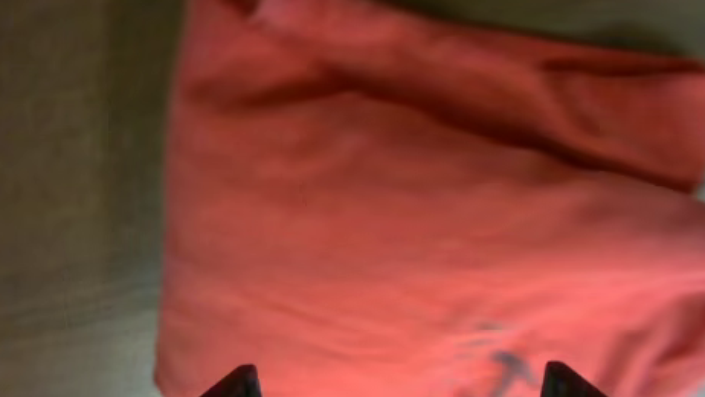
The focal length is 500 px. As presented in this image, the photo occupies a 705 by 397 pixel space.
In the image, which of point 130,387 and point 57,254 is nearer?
point 57,254

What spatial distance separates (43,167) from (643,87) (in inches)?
10.22

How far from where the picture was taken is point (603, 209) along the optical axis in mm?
185

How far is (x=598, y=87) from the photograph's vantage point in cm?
18.9

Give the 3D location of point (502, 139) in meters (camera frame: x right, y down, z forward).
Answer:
(0.061, -0.024, 0.197)

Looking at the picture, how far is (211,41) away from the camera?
19.9cm

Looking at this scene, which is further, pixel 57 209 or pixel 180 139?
pixel 57 209

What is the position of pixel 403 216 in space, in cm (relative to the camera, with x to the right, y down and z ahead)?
(2.1, 0.7, 19.6)

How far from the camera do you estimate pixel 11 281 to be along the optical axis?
26.1cm

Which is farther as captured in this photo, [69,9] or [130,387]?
[130,387]

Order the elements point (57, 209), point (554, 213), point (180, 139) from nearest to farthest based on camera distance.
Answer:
1. point (554, 213)
2. point (180, 139)
3. point (57, 209)

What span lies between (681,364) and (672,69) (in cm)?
13.3

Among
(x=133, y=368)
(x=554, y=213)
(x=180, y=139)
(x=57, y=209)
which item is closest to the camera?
(x=554, y=213)

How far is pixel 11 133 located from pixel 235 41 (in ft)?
0.376

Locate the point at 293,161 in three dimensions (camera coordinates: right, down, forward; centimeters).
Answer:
(-2.3, -1.5, 19.9)

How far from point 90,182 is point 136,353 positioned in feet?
0.307

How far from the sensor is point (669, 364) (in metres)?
0.212

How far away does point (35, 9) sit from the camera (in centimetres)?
21.4

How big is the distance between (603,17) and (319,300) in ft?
0.527

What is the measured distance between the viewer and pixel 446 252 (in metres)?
0.196

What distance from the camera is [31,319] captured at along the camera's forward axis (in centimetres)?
26.8

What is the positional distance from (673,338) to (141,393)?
10.69 inches

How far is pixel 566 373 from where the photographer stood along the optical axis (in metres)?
0.081
